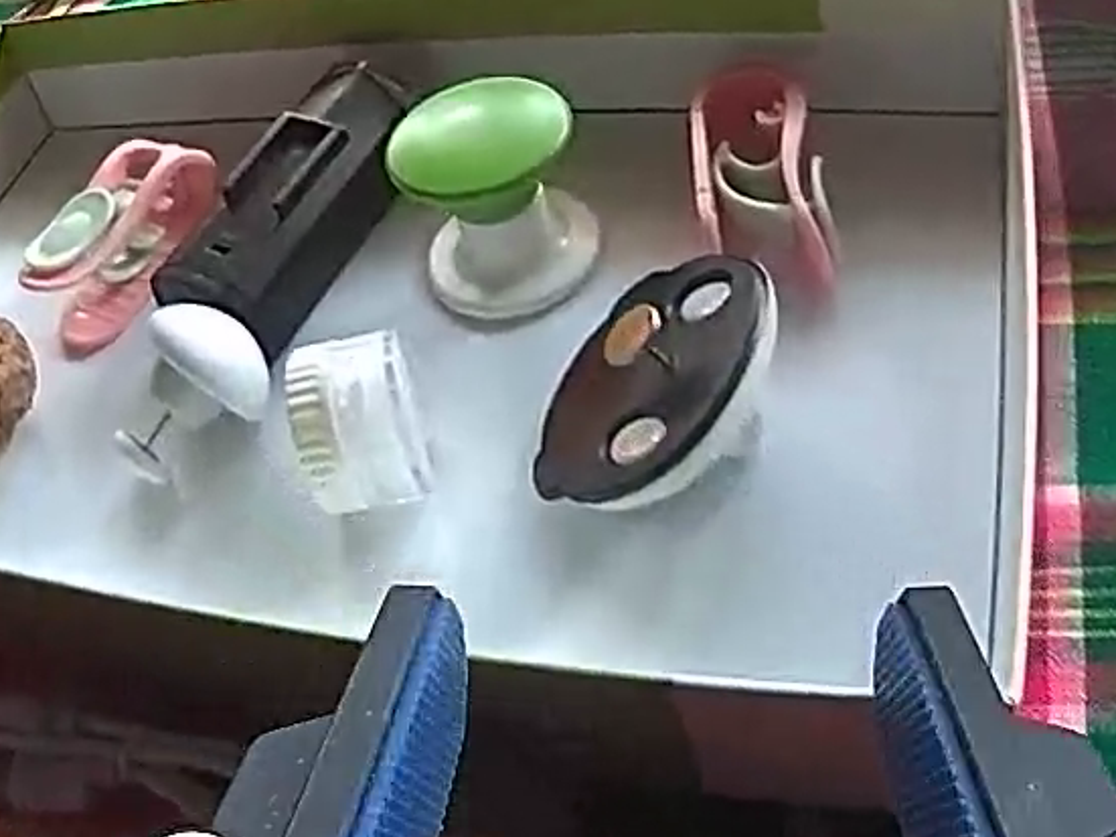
If the green-capped knob @ (x=481, y=144) is going to bump into the pink clip @ (x=762, y=207) by moving sideways, it has to move which way in the picture, right or left? -> right
To have a horizontal scan of the image reach the pink clip @ (x=762, y=207) before the green-capped knob @ (x=481, y=144), should it begin at the right or left edge? -> right
